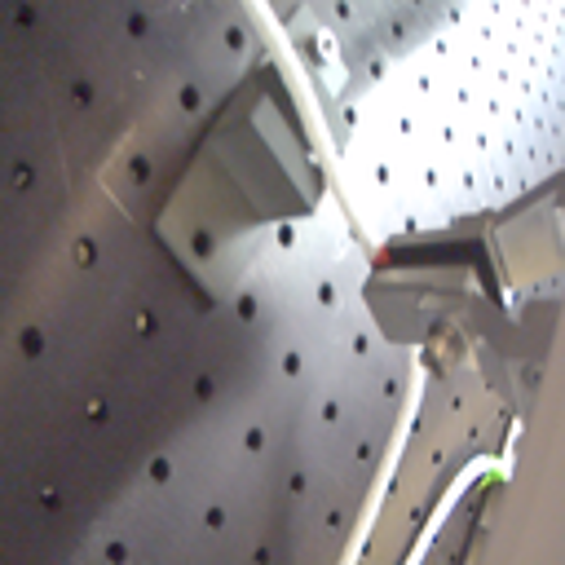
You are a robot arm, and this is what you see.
Measure the grey clip located at (240,183) to the spot at (527,55), straight line. (in cm) Round it. Reply in plain English. Around 25 cm, point to point.
Figure out the depth difference between the spot at (527,55) and the closer spot at (152,94)
(in cm) Round it. Reply in plain English. 15 cm, approximately.
Estimate depth: the grey clip located at (240,183). (in cm) Round it. Reply in plain English. Somewhere near 15 cm.
What's the z-distance of the spot at (116,165) from the camera? (in cm) Round it. Reply in plain English. 13 cm from the camera.
